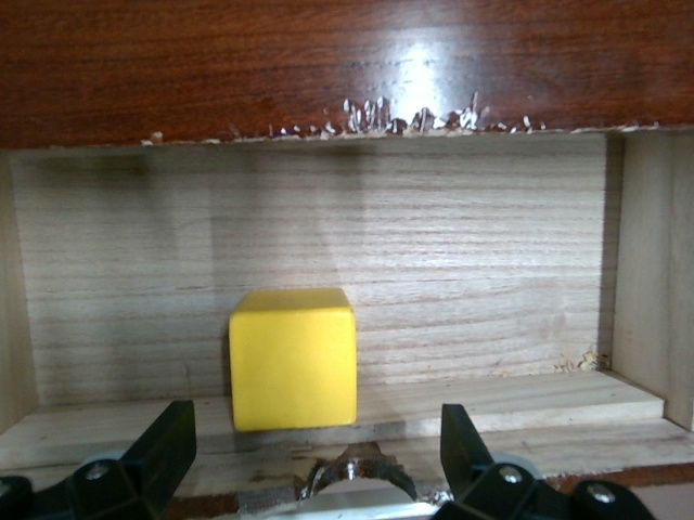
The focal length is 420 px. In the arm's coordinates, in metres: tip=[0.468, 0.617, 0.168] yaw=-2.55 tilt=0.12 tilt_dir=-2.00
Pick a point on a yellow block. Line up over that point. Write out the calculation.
Yellow block: at (293, 336)
Spot straight below the gripper: (322, 413)
Error right in the image ≈ -0.010 m
Error up in the image ≈ 0.031 m
Image right, in the arm's axes = (cos(yaw), sin(yaw)) = (cos(-2.55), sin(-2.55)) = (-0.830, -0.558)
Image up, in the arm's axes = (-sin(yaw), cos(yaw)) = (0.558, -0.830)
Move = error right × image right + error up × image up = -0.010 × (-0.830, -0.558) + 0.031 × (0.558, -0.830) = (0.026, -0.020) m
New position = tip + move = (0.468, 0.617) + (0.026, -0.020) = (0.494, 0.597) m
Length of the move = √(0.026² + (-0.020)²) = 0.033 m
Lined up before moving (within 0.02 m)? 0.033 ≥ 0.02, so no
